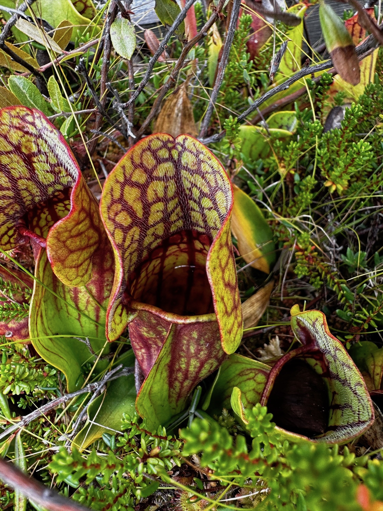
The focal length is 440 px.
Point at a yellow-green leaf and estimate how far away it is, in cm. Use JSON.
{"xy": [110, 407], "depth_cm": 19.8}
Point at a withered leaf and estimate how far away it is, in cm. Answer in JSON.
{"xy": [176, 115], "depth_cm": 23.6}
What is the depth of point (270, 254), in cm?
24.6
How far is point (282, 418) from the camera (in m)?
0.184
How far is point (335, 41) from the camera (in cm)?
13.6
